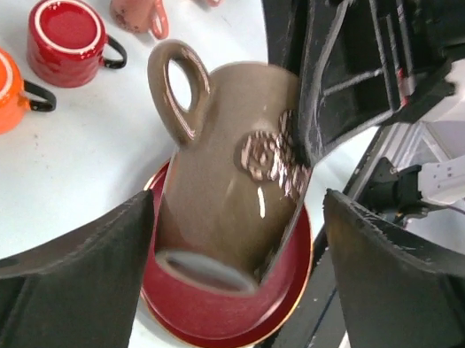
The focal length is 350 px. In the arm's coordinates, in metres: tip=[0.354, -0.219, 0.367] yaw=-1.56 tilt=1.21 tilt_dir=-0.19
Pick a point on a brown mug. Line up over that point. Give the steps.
Brown mug: at (231, 170)
Spot straight below the gripper: (237, 190)
Gap right in the picture ≈ -0.013 m
Gap up in the picture ≈ 0.004 m
Picture right, in the arm's axes = (cos(yaw), sin(yaw)) = (cos(-1.56), sin(-1.56)) = (0.011, -1.000)
Picture up, in the arm's axes = (-sin(yaw), cos(yaw)) = (1.000, 0.011)
Move = gap right * picture right + gap up * picture up = -0.013 * (0.011, -1.000) + 0.004 * (1.000, 0.011) = (0.004, 0.013) m
Goal = tip + move = (0.354, -0.219) + (0.004, 0.013) = (0.358, -0.206) m
Distance to move = sqrt(0.004^2 + 0.013^2) = 0.014 m
Lined up already (within 0.02 m)? 0.014 < 0.02, so yes
